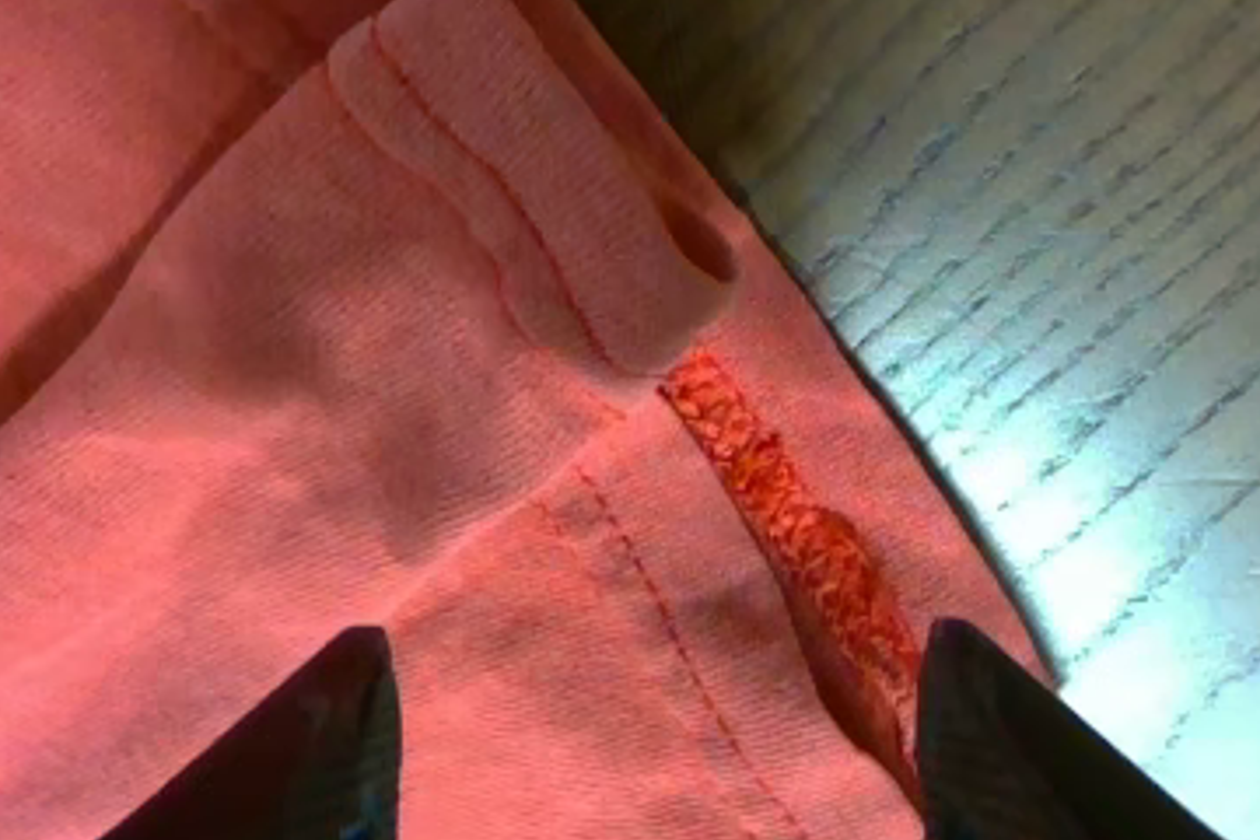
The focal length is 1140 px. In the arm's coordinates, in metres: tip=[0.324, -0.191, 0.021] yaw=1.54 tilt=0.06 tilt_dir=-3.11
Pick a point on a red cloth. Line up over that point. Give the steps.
Red cloth: at (106, 369)
Spot straight below the gripper: (652, 524)
Error right in the image ≈ -0.055 m
Error up in the image ≈ 0.019 m
Image right, in the arm's axes = (cos(yaw), sin(yaw)) = (cos(1.54), sin(1.54)) = (0.031, 1.000)
Image up, in the arm's axes = (-sin(yaw), cos(yaw)) = (-1.000, 0.031)
Move = error right * image right + error up * image up = -0.055 * (0.031, 1.000) + 0.019 * (-1.000, 0.031) = (-0.021, -0.054) m
Target = tip + move = (0.324, -0.191) + (-0.021, -0.054) = (0.303, -0.245) m
Distance to move = sqrt((-0.021)^2 + (-0.054)^2) = 0.058 m
Lined up before moving (within 0.02 m)? 0.058 >= 0.02, so no
